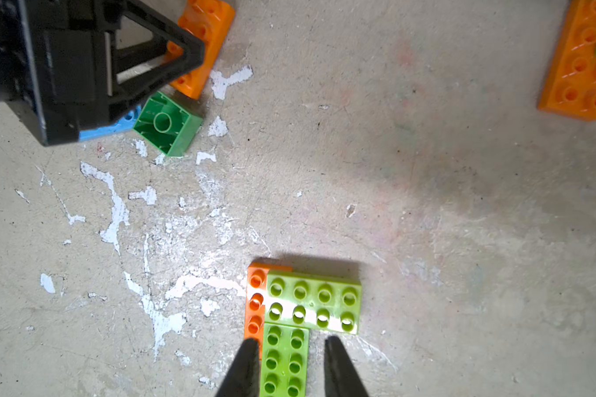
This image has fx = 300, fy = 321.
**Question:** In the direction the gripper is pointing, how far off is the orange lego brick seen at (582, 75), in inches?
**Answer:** 4.8 in

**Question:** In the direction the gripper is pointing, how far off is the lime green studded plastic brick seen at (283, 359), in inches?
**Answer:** 2.8 in

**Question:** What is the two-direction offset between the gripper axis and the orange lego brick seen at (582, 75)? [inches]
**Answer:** 6.8 in to the right, 2.5 in up

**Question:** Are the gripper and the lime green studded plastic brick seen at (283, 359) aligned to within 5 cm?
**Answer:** no

